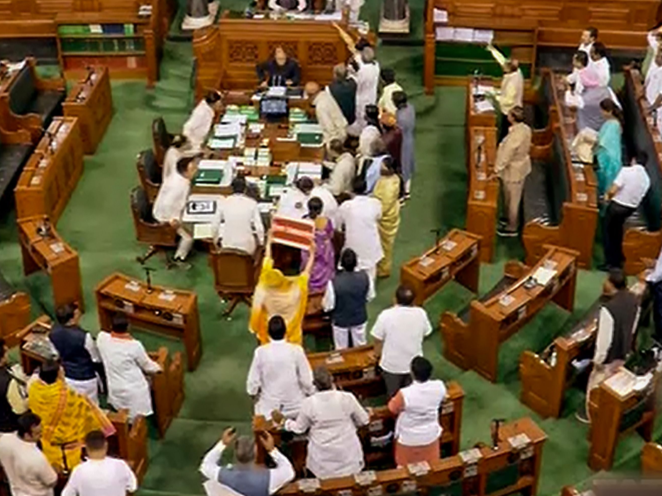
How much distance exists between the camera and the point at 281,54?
13.6 meters

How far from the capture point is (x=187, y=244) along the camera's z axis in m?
11.4

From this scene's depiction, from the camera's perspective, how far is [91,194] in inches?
505

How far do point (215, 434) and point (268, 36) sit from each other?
20.7 ft

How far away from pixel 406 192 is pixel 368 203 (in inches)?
112

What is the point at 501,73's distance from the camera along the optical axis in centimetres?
1496

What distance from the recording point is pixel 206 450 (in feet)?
30.3

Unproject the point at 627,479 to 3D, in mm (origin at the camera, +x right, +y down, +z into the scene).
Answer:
(808, 631, 3121)

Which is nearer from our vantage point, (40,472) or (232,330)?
(40,472)

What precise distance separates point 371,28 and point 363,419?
9.66 metres

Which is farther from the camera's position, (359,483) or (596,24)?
(596,24)

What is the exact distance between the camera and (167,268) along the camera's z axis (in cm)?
1149

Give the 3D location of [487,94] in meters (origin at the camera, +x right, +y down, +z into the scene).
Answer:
(1.82, -1.80, 13.31)

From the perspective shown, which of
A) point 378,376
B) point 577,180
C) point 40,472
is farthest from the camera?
point 577,180

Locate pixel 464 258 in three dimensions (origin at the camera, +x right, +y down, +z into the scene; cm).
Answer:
(125, 10, 1067)

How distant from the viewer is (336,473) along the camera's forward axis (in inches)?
315

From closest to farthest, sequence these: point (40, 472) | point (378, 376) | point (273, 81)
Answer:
point (40, 472), point (378, 376), point (273, 81)

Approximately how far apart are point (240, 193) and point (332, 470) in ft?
10.5

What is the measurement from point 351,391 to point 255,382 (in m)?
1.20

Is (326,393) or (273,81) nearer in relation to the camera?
(326,393)

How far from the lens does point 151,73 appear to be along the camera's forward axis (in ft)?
49.6

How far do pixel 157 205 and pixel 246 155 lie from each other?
5.11ft

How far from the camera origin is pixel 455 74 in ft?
49.5
